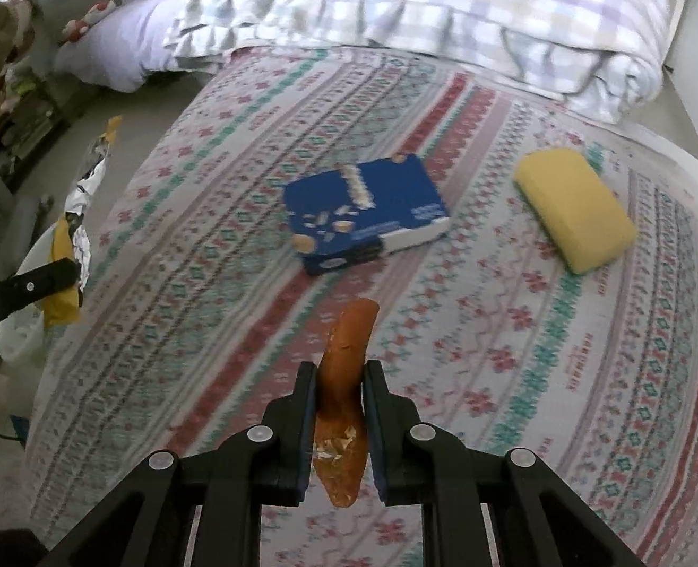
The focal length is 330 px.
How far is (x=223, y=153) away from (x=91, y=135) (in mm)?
1233

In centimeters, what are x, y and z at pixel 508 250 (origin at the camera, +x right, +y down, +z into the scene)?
(10.3, -2.1, 19.3)

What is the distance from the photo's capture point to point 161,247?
21.9cm

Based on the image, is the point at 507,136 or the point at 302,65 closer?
the point at 507,136

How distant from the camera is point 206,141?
0.873ft

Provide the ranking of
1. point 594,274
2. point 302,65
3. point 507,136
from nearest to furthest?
point 594,274
point 507,136
point 302,65

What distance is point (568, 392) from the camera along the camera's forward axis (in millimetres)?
152

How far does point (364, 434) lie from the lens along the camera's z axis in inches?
4.04

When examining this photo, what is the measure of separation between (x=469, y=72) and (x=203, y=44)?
0.384m

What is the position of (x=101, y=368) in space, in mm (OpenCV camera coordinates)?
(-178, 61, 182)

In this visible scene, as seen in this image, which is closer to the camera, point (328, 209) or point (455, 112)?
point (328, 209)

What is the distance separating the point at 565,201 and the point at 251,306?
0.687ft

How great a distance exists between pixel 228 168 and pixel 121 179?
0.763 meters

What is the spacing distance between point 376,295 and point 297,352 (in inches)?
2.19

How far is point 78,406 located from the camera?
6.66 inches

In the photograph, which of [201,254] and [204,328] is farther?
[201,254]

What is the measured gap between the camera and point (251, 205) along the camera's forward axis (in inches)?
8.91

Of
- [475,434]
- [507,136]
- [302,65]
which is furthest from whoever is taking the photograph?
[302,65]

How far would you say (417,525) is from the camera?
0.133m

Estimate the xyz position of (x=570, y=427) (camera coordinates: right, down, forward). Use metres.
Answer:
(0.128, 0.082, 0.143)

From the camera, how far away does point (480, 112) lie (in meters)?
0.251

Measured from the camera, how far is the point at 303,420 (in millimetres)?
82

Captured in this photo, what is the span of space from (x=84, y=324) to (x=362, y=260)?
22.4cm
